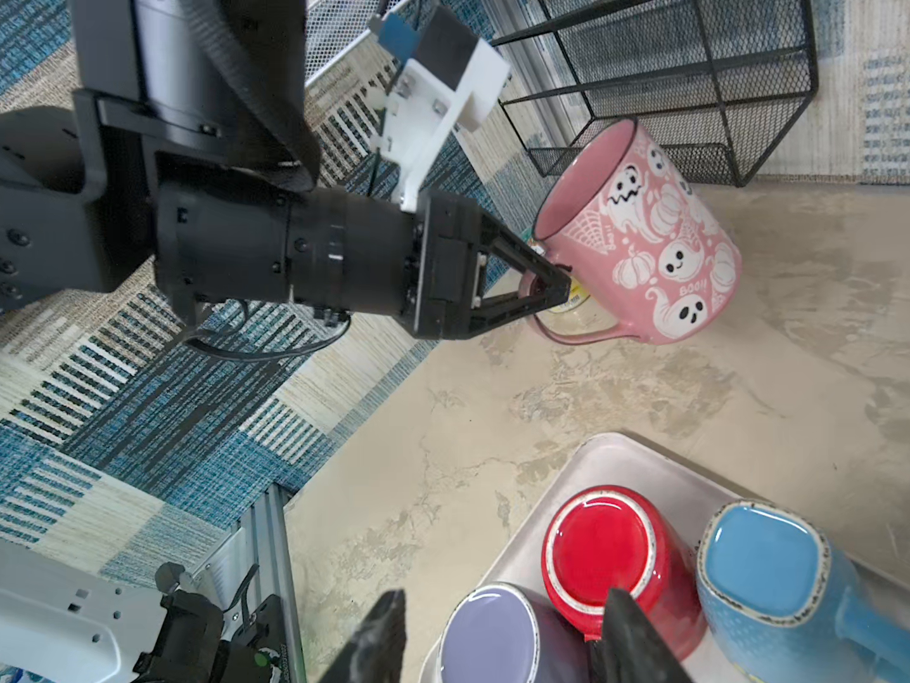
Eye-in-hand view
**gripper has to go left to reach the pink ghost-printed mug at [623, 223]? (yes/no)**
no

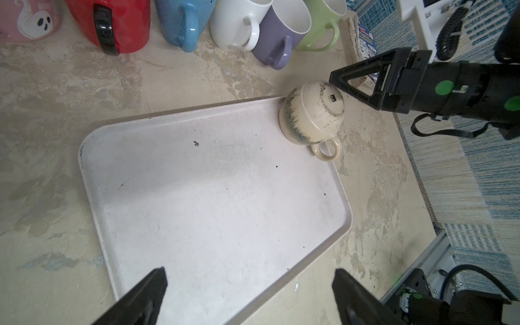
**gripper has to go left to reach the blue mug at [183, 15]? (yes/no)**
yes

